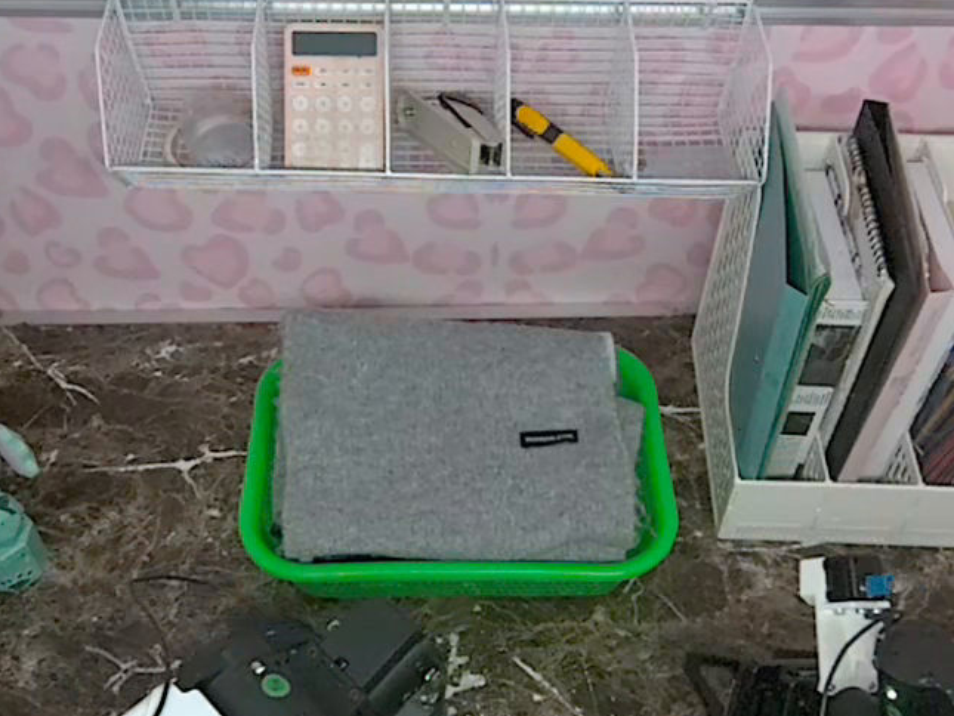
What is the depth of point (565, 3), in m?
0.96
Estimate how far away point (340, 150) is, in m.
0.97
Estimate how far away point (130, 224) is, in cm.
117.9
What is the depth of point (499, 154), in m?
0.92
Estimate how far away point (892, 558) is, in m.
1.03
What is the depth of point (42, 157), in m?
1.12
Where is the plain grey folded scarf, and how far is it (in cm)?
(398, 435), 97.5 cm
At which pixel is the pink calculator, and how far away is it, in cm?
(333, 73), 96.3 cm
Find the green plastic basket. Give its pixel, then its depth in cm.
(633, 377), 105.4 cm
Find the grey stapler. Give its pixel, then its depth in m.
(471, 136), 0.911 m
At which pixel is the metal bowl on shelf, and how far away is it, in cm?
(221, 142), 99.1 cm
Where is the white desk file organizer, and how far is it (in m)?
(892, 335), 0.866 m
